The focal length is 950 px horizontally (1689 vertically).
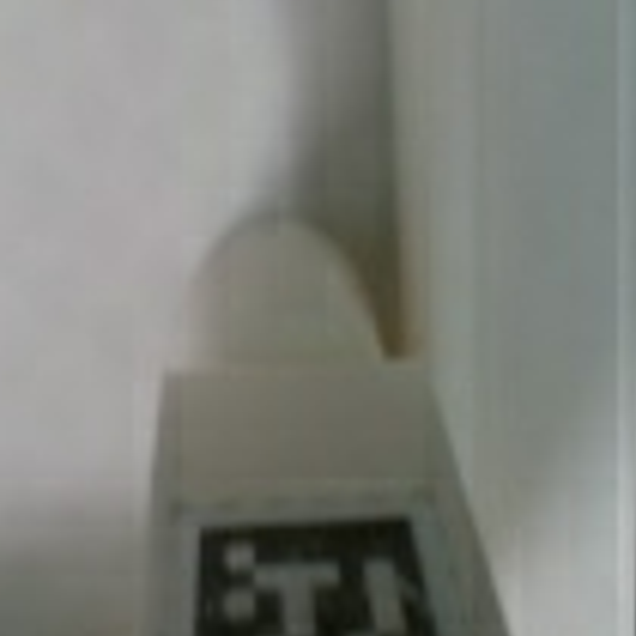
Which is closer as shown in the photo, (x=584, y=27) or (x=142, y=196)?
(x=584, y=27)

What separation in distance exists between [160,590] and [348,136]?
0.063m

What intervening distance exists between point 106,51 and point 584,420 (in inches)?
2.73

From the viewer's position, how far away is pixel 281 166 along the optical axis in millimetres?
137

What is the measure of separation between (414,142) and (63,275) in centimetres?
5.2

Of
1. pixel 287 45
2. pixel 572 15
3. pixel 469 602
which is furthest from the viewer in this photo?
pixel 287 45

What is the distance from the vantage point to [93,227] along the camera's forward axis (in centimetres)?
13.5

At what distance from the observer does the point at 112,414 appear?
14.0 cm

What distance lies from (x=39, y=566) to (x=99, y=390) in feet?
0.061

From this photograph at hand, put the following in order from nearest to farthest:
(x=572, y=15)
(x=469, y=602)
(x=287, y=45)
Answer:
(x=469, y=602) → (x=572, y=15) → (x=287, y=45)

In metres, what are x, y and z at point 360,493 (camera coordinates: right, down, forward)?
(0.004, 0.010, 0.093)

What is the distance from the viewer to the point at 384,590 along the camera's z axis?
3.29 inches

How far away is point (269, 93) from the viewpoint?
135 mm

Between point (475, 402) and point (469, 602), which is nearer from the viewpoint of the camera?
point (469, 602)

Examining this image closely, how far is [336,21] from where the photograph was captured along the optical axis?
13.4 centimetres

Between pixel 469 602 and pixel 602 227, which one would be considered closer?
pixel 469 602

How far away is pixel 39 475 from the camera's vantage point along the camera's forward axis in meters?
0.141

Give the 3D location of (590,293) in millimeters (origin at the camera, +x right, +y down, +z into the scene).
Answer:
(33, -2, 119)

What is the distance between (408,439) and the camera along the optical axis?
99 mm

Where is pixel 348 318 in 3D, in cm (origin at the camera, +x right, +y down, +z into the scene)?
(0.4, 0.0, 13.3)

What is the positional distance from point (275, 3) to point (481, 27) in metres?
0.033

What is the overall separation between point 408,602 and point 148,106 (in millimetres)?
67

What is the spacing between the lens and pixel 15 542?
5.59 inches
